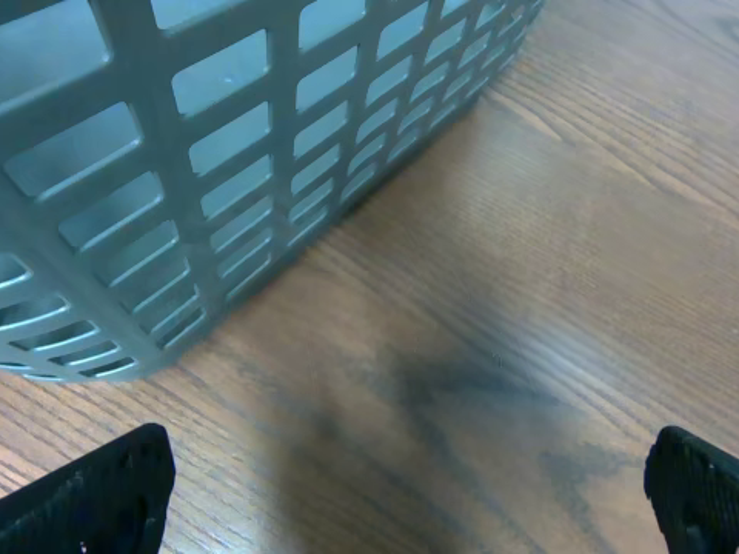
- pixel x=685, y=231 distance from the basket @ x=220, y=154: 30.8 centimetres
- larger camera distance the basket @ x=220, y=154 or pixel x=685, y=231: pixel x=685, y=231
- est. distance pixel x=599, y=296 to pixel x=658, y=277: 4.6 centimetres
